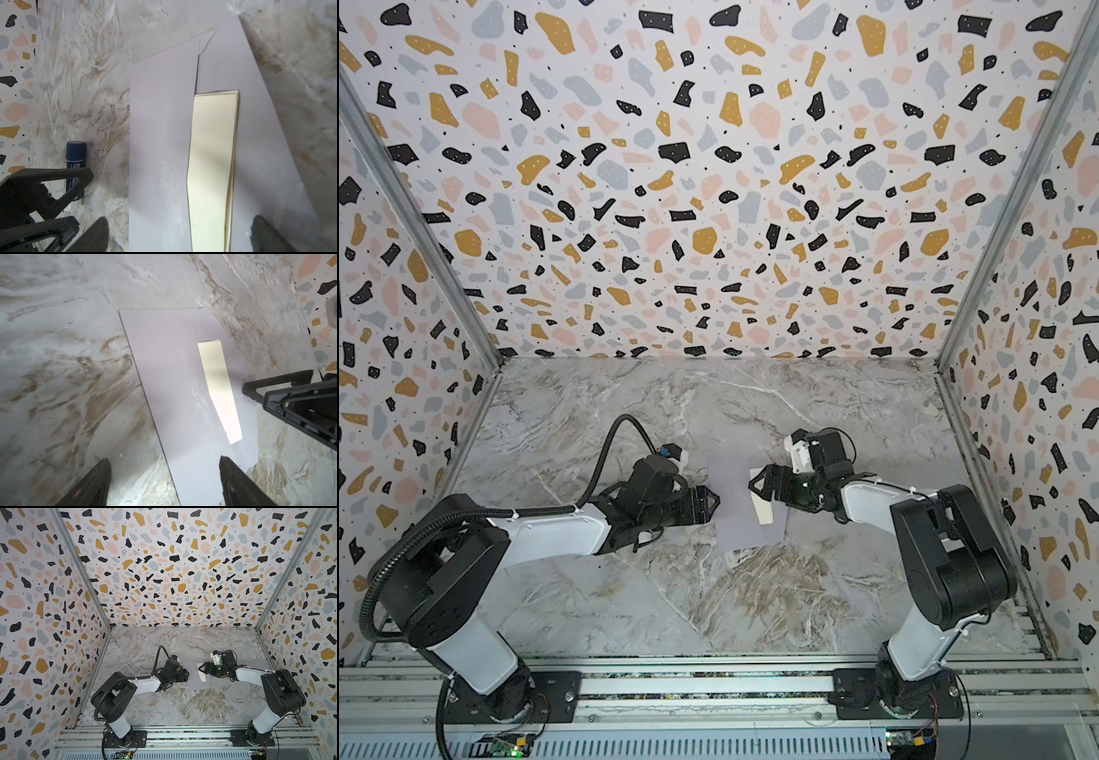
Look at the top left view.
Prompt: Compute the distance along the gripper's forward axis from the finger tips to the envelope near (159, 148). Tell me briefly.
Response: Roughly 3.0 inches ahead of the tips.

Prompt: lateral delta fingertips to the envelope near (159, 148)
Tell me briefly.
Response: About 0.7 inches left, I think.

